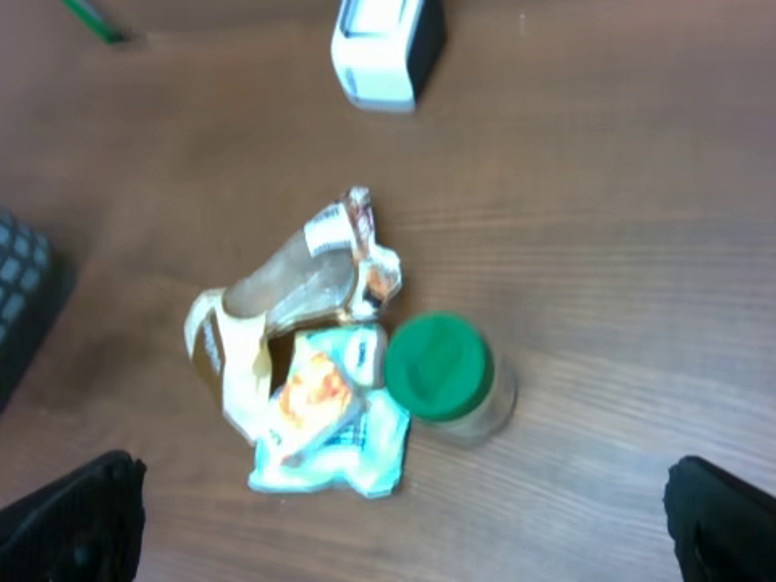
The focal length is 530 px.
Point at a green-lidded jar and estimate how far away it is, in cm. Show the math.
Position in the image: (448, 379)
Edges: (413, 414), (485, 342)
Span in the image = √((485 - 413)² + (414 - 342)²) = 102 px
Actual span ≈ 5.9 cm
Depth = focal length × actual span / span in the image = 530 × 5.9 / 102 = 30.7 cm
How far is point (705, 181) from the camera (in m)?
0.385
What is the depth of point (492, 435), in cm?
36.7
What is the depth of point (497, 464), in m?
0.357
